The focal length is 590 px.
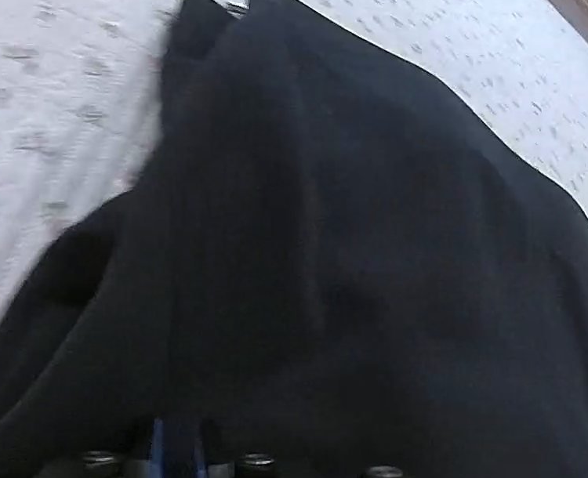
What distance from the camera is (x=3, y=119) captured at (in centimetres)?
22.5

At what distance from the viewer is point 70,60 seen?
0.27 metres

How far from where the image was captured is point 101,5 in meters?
0.30

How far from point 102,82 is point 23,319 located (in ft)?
0.48

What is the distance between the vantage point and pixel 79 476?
9.0cm

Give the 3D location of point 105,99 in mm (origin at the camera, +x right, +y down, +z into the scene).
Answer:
(-89, -69, 266)

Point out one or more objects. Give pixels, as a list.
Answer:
- dark navy garment (374,237)

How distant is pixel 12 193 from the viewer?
8.23 inches

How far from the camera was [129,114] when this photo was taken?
26.9 cm

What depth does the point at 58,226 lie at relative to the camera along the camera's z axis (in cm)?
21.4

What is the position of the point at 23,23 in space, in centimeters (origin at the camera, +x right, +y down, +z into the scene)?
(-13.4, -11.5, 26.3)

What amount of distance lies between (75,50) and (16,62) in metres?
0.04

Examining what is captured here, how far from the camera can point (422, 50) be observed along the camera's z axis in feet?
1.83
